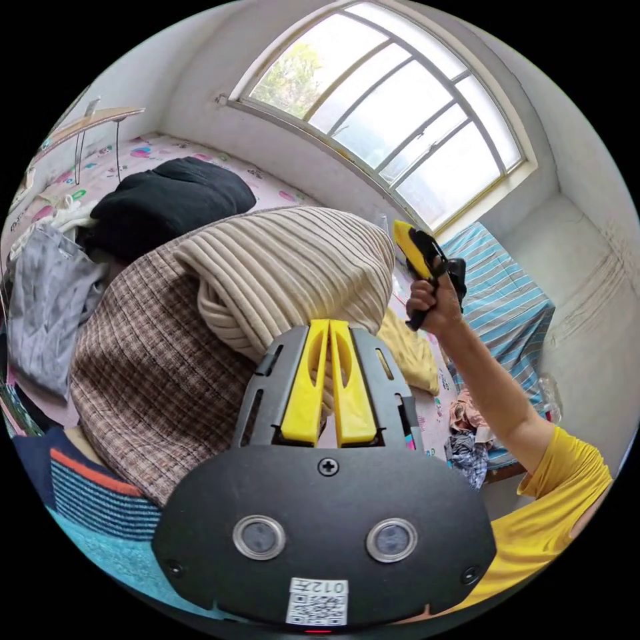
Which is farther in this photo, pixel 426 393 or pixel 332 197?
pixel 332 197

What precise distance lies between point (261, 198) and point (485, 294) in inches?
85.23

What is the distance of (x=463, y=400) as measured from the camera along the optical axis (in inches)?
47.67

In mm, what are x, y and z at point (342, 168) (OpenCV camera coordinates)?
(207, -1532, 1457)

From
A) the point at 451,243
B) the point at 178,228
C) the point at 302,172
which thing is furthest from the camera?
the point at 451,243

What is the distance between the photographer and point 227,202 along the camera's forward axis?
1.948 ft

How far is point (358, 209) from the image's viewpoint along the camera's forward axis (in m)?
1.825

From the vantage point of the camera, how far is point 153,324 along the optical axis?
0.147m

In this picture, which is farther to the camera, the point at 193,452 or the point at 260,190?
the point at 260,190

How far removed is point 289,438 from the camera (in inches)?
2.42

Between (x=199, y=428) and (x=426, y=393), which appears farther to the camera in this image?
(x=426, y=393)

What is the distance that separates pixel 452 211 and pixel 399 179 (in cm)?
91.8

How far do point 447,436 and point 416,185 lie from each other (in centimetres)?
255.9

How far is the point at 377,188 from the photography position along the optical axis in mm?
1607

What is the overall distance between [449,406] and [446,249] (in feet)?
6.042

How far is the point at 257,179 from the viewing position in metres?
1.317

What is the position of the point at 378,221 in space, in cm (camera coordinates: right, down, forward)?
(54.7, -98.6, 159.4)

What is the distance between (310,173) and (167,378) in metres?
2.074

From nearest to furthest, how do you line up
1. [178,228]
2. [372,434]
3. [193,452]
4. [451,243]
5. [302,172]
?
[372,434] → [193,452] → [178,228] → [302,172] → [451,243]

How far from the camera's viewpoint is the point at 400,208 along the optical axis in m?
1.763

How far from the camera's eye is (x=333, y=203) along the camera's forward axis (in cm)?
178.5

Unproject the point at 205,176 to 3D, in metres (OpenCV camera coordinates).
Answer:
(-0.507, -0.646, 0.567)

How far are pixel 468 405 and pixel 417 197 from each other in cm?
230.5
